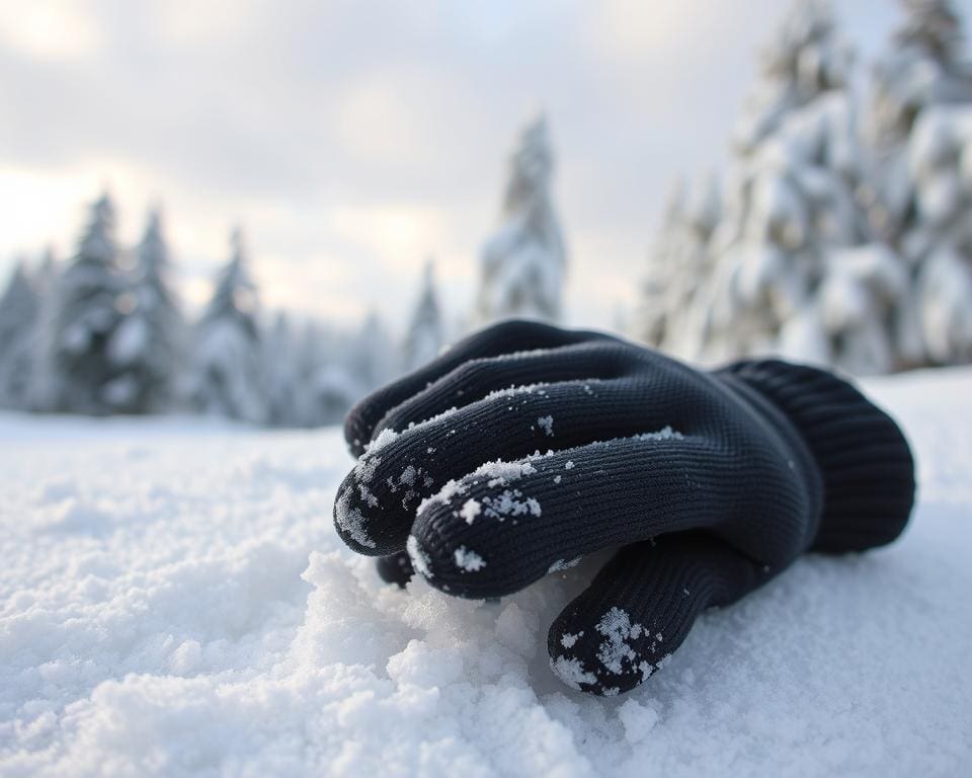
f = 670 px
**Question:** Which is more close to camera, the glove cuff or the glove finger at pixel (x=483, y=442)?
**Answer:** The glove finger.

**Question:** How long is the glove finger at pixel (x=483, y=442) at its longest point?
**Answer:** 0.090 metres.

